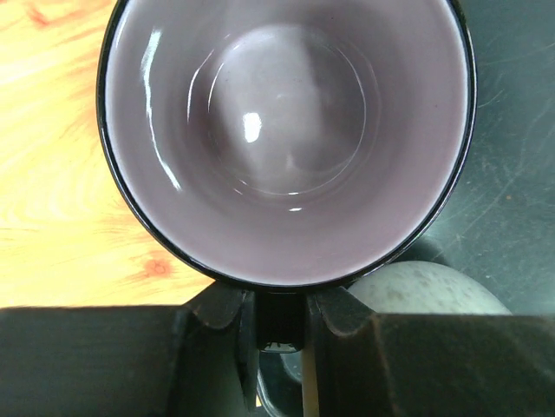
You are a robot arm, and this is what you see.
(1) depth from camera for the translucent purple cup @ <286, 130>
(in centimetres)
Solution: 14.0 cm
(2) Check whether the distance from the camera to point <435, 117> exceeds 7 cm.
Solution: yes
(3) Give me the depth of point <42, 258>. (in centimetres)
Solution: 19.8 cm
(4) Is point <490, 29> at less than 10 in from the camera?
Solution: yes
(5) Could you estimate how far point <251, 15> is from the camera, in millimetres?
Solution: 119 mm
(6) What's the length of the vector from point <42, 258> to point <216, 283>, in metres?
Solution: 0.162 m
